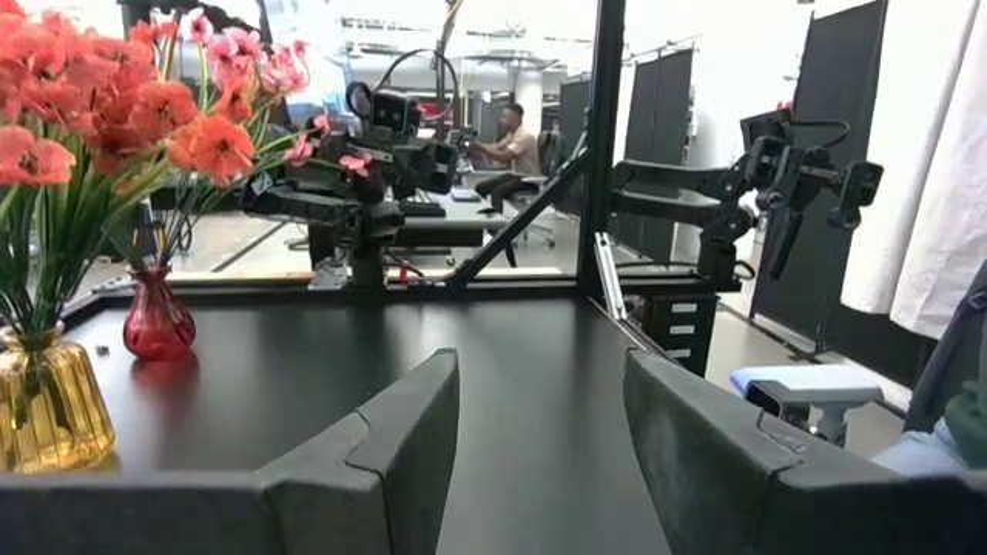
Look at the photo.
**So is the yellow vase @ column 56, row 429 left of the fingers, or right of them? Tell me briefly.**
With the gripper as reference, the yellow vase @ column 56, row 429 sits to the left.

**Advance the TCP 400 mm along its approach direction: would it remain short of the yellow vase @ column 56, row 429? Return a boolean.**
false

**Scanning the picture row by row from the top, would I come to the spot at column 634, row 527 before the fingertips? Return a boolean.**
False.

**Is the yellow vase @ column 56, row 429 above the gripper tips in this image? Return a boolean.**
False.

